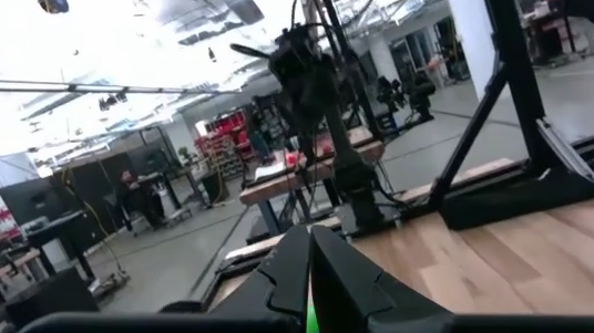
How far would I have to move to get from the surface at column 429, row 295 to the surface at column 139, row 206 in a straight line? Best guess: 4.85 m.
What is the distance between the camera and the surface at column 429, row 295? Maybe 0.49 m.
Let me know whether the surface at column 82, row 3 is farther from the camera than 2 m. Yep
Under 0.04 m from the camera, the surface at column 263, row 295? Nope
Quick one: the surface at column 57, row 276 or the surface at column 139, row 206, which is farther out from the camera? The surface at column 139, row 206 is the more distant one.
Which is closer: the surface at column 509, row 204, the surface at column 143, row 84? It looks like the surface at column 509, row 204 is nearer.
